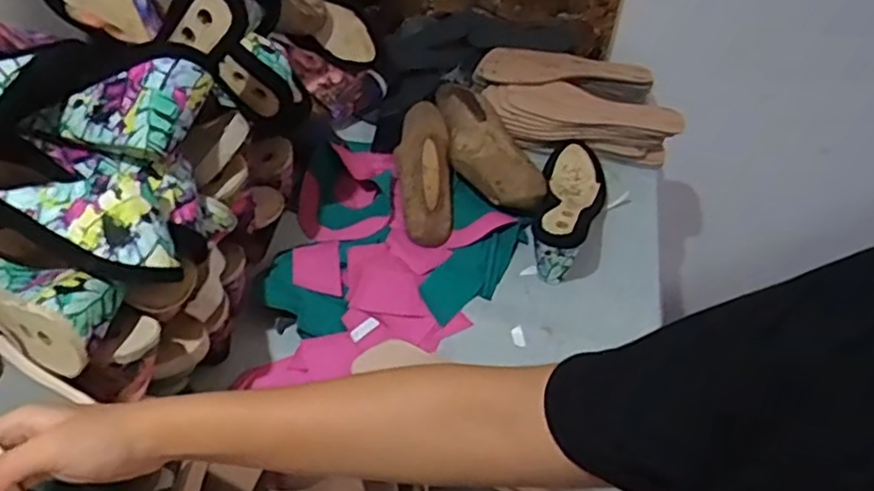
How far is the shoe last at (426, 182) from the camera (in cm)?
87.1
